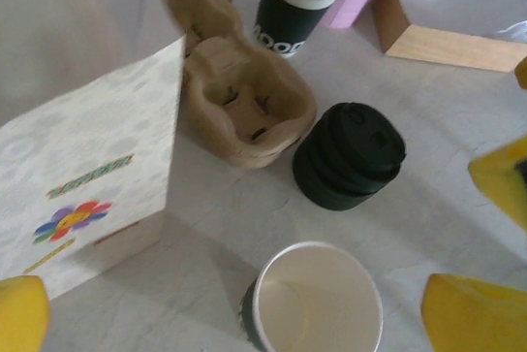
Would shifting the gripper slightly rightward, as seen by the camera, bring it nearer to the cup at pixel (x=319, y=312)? yes
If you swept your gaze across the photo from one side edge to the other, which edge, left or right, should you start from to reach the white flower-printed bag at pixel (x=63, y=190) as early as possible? left
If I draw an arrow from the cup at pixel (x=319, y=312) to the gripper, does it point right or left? left
